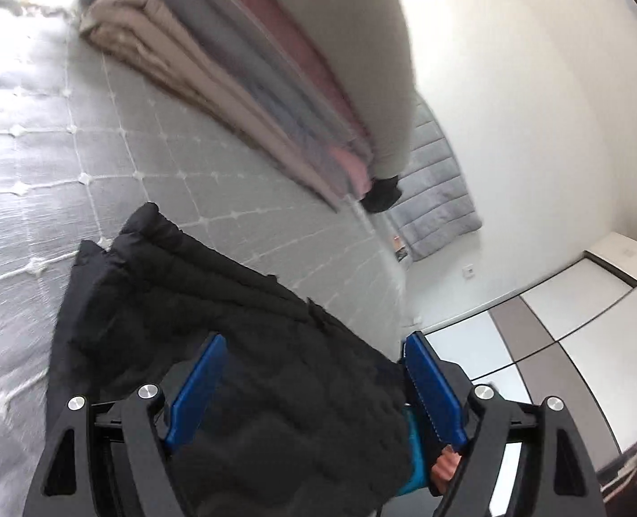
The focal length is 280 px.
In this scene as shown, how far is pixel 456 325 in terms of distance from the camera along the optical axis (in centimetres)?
195.0

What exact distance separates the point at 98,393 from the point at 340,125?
66.7 cm

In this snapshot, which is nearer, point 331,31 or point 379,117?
point 331,31

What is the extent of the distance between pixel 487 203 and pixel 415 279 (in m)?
0.777

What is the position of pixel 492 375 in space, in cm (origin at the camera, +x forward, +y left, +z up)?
(127.2, -102.1, -68.1)

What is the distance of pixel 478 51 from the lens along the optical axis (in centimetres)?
130.6

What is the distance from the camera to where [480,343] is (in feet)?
5.225

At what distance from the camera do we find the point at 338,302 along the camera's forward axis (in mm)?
585

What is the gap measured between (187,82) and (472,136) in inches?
72.07

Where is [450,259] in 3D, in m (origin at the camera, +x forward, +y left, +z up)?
(1.852, -0.959, -0.005)

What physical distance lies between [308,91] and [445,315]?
1.987m

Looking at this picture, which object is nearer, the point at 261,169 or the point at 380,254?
the point at 261,169

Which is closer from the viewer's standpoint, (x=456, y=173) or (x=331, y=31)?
(x=331, y=31)

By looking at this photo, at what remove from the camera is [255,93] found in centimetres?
46.5

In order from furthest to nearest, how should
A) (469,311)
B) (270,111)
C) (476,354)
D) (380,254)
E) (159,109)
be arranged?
(469,311) → (476,354) → (380,254) → (270,111) → (159,109)

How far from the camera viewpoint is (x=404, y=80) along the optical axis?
0.503 m

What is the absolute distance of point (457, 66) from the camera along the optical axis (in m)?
1.409

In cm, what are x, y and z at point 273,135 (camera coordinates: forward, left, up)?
(54.5, 9.5, 26.4)

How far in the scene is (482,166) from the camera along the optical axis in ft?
5.208

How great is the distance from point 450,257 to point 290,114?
168.4 centimetres

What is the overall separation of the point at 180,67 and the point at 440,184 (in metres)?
1.653

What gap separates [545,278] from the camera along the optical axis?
1653 mm

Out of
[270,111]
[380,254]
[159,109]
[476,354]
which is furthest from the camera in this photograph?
[476,354]
